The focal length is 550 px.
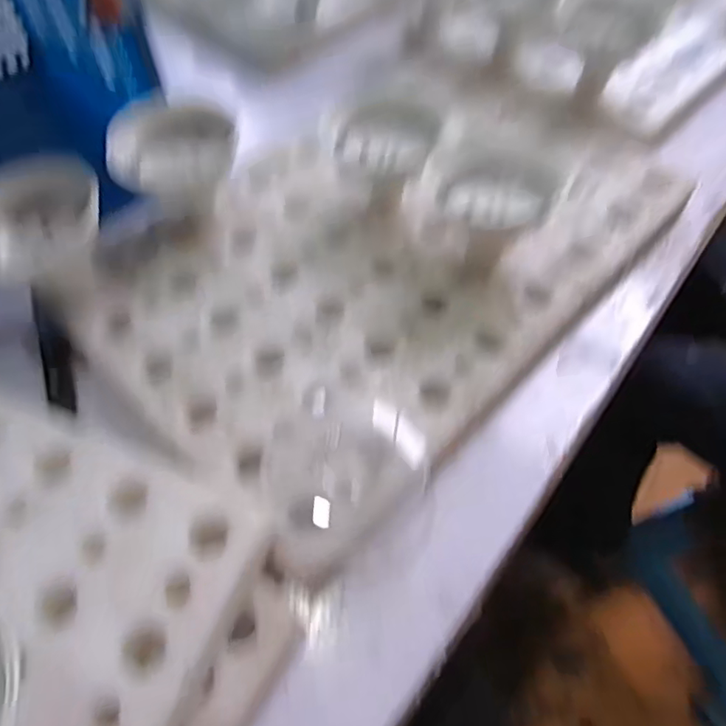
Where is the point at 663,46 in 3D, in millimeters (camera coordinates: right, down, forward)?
(378, -398, 697)

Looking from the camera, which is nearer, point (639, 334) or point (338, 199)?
point (639, 334)

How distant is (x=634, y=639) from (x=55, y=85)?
1270 mm

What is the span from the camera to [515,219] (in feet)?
1.537

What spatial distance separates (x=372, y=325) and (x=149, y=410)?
192 millimetres

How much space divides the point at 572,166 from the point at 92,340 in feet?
1.596

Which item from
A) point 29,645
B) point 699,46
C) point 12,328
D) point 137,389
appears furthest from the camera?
point 699,46

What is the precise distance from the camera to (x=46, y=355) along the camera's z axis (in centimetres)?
47.9

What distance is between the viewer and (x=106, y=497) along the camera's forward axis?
1.167ft

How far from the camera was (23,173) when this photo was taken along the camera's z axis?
1.447 feet

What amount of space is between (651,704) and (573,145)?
955 mm

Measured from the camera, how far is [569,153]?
57.1 centimetres

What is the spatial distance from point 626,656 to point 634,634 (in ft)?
0.135

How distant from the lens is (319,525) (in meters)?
0.366

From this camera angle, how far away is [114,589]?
32.7cm

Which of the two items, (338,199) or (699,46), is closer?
(338,199)

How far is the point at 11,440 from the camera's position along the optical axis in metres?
0.380

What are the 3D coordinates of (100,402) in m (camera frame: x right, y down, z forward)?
(-0.208, 0.031, 0.440)

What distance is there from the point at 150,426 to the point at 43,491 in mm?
86

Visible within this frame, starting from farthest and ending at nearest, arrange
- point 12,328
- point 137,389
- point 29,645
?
point 12,328 > point 137,389 > point 29,645

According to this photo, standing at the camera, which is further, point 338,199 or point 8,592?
point 338,199

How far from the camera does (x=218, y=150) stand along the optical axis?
496 millimetres

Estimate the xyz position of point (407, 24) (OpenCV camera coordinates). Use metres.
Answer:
(0.060, -0.453, 0.742)
